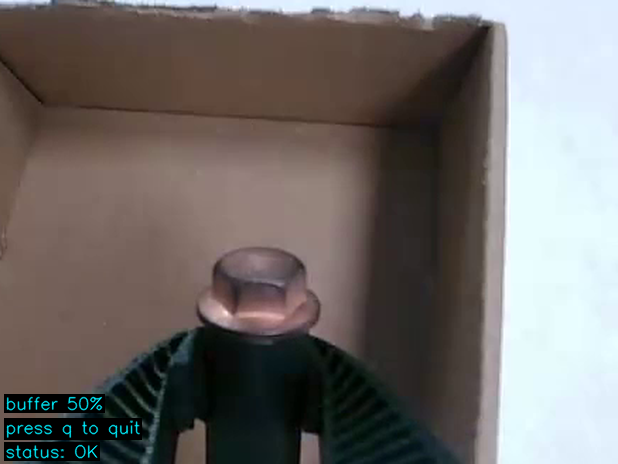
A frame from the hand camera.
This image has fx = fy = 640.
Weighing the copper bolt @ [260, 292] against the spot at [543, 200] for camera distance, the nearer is the copper bolt @ [260, 292].
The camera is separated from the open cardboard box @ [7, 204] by 21.2 centimeters.
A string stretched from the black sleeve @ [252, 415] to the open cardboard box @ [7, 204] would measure 13.6 centimeters.
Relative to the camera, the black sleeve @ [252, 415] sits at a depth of 12.2 centimeters.
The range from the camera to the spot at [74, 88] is 21.9 centimeters.
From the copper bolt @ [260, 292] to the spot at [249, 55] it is 10.0 centimeters.
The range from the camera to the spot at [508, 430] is 18.2 centimeters.
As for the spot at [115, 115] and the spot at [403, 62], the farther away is the spot at [115, 115].
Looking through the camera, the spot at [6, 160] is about 20.9 centimeters away.
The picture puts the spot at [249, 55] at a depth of 19.1 centimeters.
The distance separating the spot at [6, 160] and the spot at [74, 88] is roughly 3.4 centimeters.
